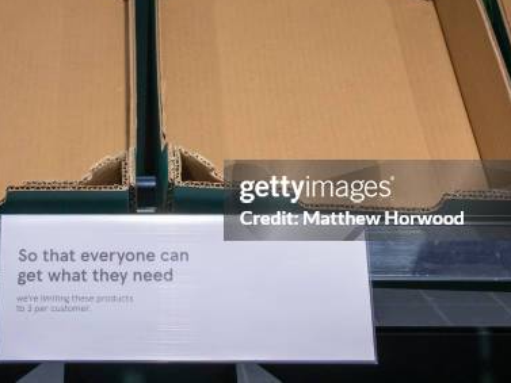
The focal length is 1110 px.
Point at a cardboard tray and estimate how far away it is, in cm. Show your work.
Position in the image: (320, 34)
Edge pixels: (157, 12), (502, 61)
Size in pixels = sqrt((502 - 157)^2 + (61 - 12)^2) = 348 px
Real size ≈ 35.0 cm
Depth = focal length * real size / size in pixels = 1110 * 35.0 / 348 = 111.6 cm
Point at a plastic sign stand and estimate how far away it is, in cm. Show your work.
Position in the image: (176, 294)
Edge pixels: (0, 280), (369, 305)
Size in pixels = sqrt((369 - 0)^2 + (305 - 280)^2) = 370 px
Real size ≈ 25.5 cm
Depth = focal length * real size / size in pixels = 1110 * 25.5 / 370 = 76.5 cm
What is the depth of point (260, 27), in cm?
113.7
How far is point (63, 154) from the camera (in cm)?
101.3
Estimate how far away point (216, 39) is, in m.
1.12
